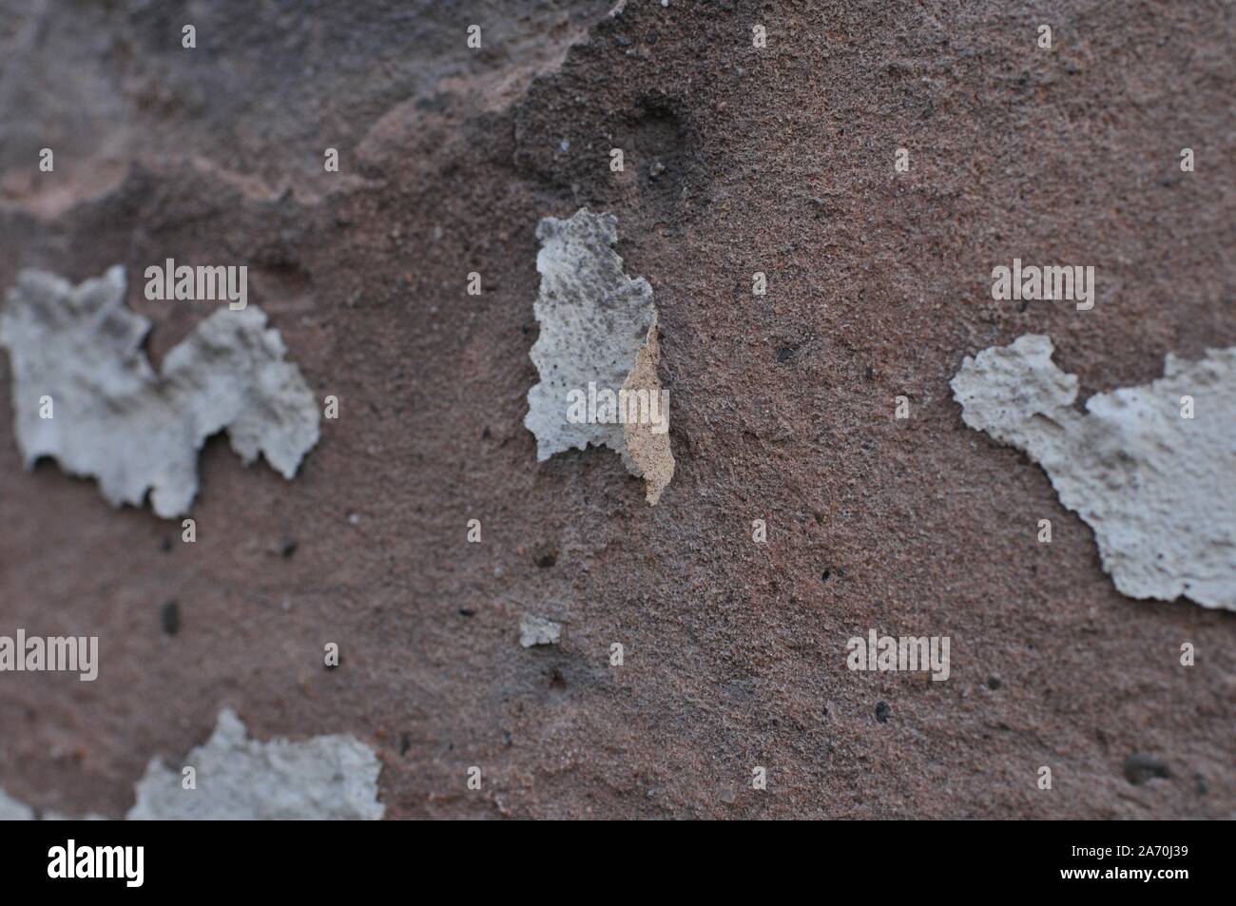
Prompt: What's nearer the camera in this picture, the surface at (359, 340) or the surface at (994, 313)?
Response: The surface at (994, 313).

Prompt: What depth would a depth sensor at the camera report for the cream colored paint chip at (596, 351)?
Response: About 7.4 inches.

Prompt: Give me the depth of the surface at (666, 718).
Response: About 7.3 inches.

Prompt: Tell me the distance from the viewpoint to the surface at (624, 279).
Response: About 7.4 inches.

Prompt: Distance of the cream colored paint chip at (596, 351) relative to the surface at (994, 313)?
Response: About 2.3 inches.

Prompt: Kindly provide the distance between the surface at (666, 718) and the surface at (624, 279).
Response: About 2.6 inches.

